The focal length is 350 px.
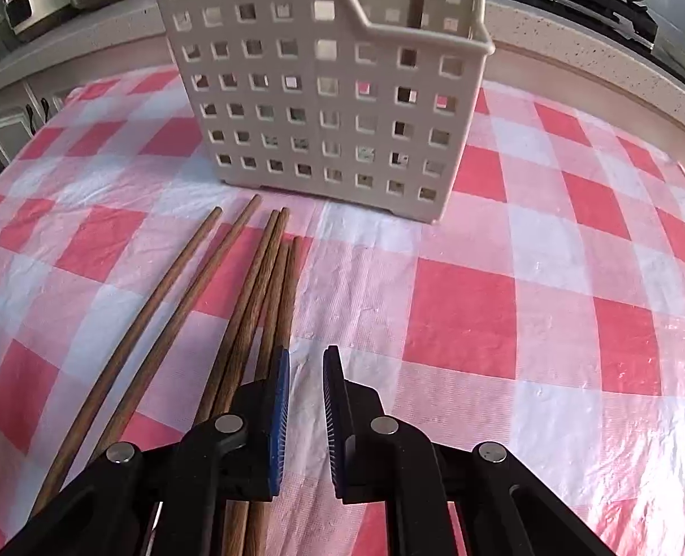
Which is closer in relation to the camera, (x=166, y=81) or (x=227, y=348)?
(x=227, y=348)

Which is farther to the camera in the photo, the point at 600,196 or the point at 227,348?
the point at 600,196

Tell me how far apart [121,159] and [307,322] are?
218 mm

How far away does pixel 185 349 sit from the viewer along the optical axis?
0.150 meters

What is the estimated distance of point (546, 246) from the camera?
0.186 meters

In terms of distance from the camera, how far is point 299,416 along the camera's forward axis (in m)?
0.135

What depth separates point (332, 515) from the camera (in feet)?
0.371

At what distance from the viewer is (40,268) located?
0.175m

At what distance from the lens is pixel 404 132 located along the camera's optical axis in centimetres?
14.6

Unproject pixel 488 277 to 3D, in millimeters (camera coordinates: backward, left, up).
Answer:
(-174, -77, 0)

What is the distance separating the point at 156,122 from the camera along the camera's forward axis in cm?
26.4

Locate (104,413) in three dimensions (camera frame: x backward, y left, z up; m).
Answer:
(-0.129, 0.112, -0.066)

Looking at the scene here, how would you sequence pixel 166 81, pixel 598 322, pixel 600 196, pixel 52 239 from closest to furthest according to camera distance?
pixel 598 322 → pixel 52 239 → pixel 600 196 → pixel 166 81

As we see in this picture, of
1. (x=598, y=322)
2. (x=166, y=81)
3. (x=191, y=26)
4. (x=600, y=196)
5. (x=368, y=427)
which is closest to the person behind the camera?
(x=368, y=427)

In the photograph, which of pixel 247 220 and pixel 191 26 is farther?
pixel 247 220

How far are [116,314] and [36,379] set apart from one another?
0.220 ft

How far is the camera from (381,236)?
18.7 cm

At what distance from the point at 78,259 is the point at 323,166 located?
167mm

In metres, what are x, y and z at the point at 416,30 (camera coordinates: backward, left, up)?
(-0.102, -0.030, 0.090)

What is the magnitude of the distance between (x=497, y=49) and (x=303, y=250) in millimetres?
289

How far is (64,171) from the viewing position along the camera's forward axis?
234 mm

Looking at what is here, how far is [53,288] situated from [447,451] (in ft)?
0.757

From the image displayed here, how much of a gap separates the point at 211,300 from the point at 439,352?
0.113 m
